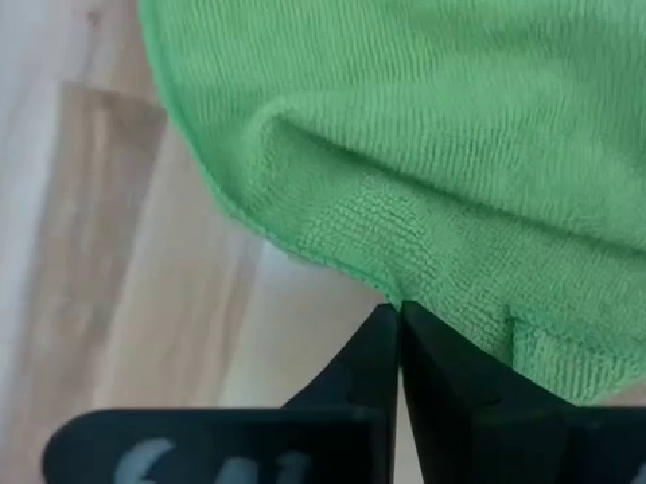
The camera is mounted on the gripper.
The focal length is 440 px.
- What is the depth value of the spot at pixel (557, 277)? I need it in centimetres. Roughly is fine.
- Maybe 12 cm.
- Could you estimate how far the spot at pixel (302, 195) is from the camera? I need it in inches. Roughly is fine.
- Depth: 5 in.
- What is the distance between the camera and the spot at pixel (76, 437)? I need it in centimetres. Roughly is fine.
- Its depth is about 4 cm.
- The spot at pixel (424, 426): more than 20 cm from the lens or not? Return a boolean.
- false
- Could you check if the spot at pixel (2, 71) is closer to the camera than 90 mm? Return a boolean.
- false
